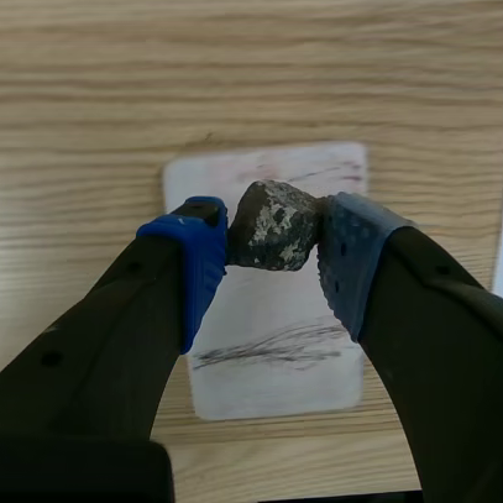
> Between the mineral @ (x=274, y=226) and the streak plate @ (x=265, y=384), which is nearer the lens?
The mineral, I think.
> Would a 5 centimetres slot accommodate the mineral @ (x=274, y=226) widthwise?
Yes.
